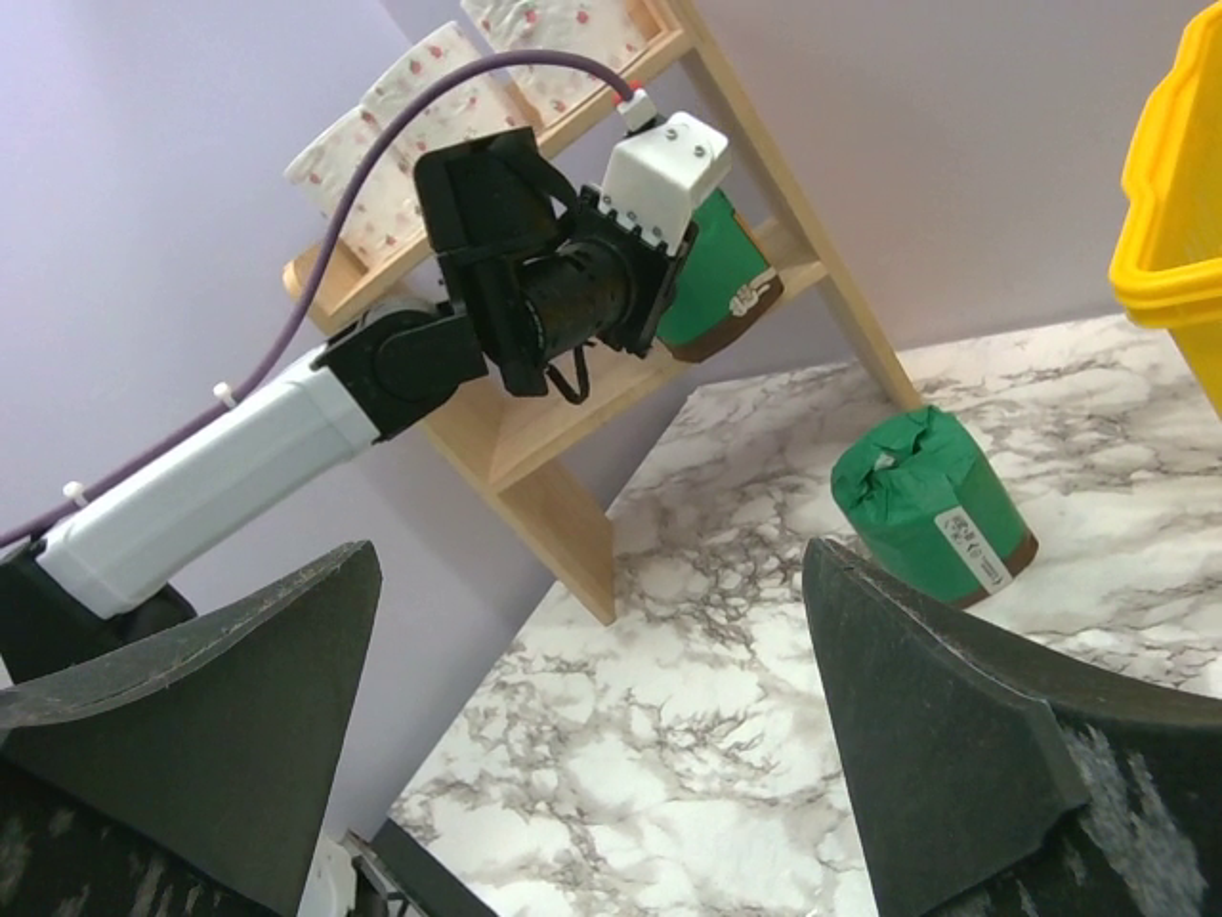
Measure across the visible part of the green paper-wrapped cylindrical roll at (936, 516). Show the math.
Physical span ≈ 14.5 cm
Edges: (876, 429), (989, 593)
Span in the image = √((989 - 876)² + (593 - 429)²) = 199 px
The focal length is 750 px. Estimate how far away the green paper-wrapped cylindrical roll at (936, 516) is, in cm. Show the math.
Distance from the camera = focal length × physical span / span in the image = 750 × 14.5 / 199 = 54.6 cm
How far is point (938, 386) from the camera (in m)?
0.78
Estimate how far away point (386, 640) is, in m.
0.86
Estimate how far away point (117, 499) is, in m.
0.39
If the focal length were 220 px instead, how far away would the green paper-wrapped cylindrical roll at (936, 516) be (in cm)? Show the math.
Distance from the camera = focal length × physical span / span in the image = 220 × 14.5 / 199 = 16.0 cm
